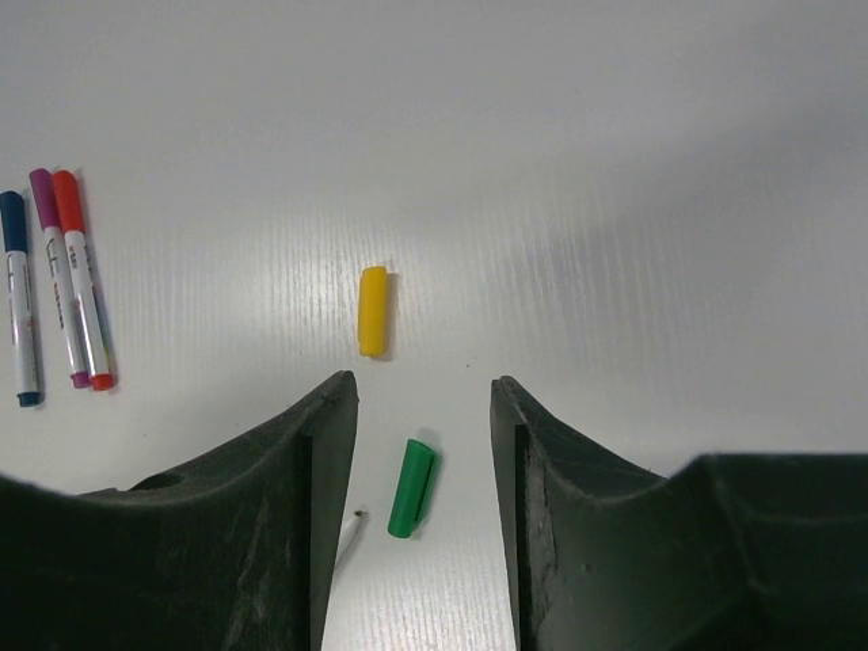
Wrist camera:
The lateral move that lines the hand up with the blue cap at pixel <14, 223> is 27.3cm left.
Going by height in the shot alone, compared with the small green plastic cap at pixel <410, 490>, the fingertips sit higher.
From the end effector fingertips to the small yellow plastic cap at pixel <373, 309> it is 10.4cm.
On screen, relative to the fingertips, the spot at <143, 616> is lower.
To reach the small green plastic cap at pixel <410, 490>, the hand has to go left.
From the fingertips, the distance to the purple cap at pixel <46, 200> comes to 31.7cm.
